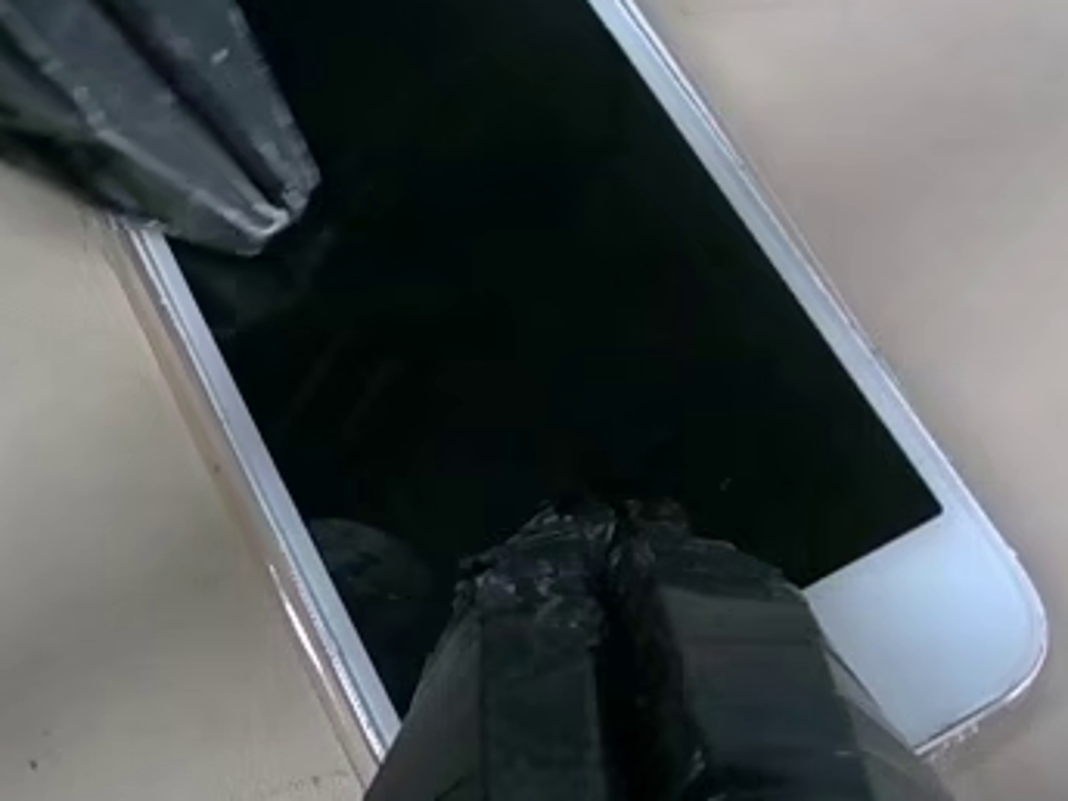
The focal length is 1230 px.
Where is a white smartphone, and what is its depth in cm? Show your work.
Pixel: (541, 293)
Endpoints: (242, 514), (747, 170)
Span in the image = √((747 − 242)² + (514 − 170)²) = 611 px
Physical span ≈ 6.0 cm
Depth = focal length × physical span ÷ span in the image = 1230 × 6.0 ÷ 611 = 12.1 cm
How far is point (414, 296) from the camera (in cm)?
11.8
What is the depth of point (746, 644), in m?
0.071
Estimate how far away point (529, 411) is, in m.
0.114
